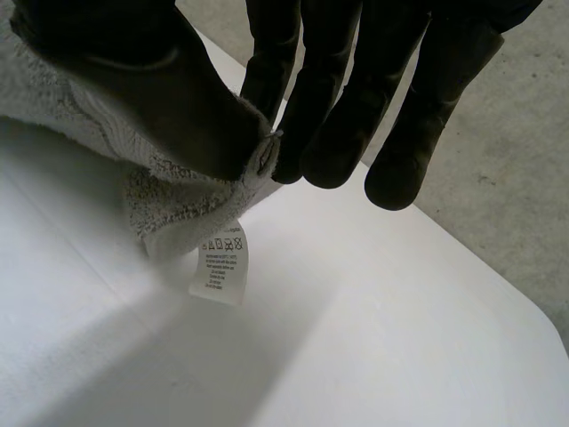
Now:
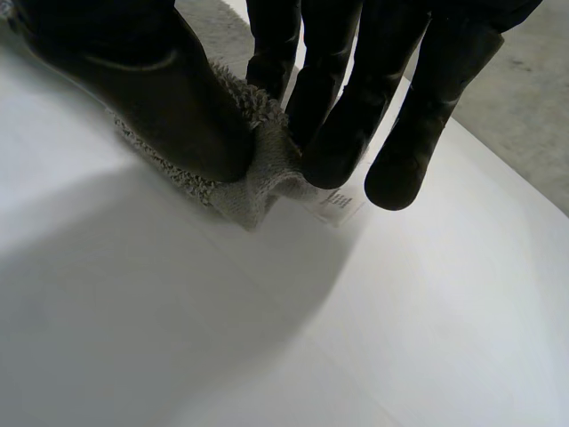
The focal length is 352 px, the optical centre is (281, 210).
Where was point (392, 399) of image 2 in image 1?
out of view
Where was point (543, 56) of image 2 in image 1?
[504, 174]
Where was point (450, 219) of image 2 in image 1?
[427, 352]
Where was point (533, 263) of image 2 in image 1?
[504, 382]
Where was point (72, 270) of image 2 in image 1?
out of view
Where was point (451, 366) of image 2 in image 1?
out of view
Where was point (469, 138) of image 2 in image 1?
[448, 240]
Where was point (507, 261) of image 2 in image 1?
[478, 388]
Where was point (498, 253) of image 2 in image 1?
[470, 379]
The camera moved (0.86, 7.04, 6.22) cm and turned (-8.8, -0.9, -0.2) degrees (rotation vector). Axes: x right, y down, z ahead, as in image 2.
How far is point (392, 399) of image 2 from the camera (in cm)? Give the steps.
Same point in image 1: out of view, so can't triangulate
Estimated depth: about 13.3 cm
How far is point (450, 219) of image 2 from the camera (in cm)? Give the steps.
Same point in image 1: (427, 352)
Lens distortion: small
With the camera's turn undone = (427, 352) rotated by (8.8, 0.9, 0.2) degrees = (426, 294)
Shift in y = 294 - 219 = 75 px
Pixels from centre = 294 - 210 = 84 px
Depth = (focal length * move down - pixels from centre * move ahead) / shift = (352 * 7.04 - 84 * 6.22) / 75 = (2478.08 - 522.48) / 75 = 1955.6 / 75 = 26.1 cm
